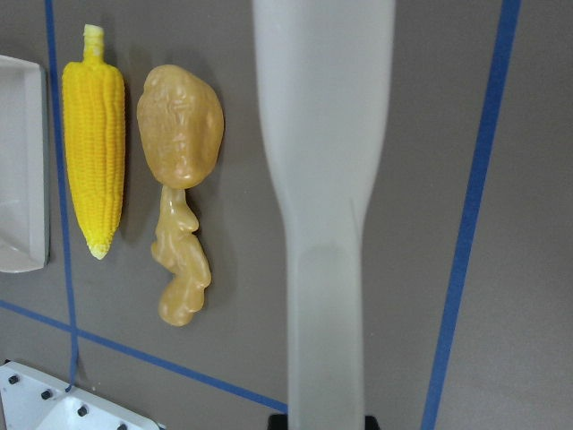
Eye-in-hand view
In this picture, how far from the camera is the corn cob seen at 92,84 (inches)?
About 13.4 in
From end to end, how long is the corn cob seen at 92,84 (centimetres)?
About 21.2 cm
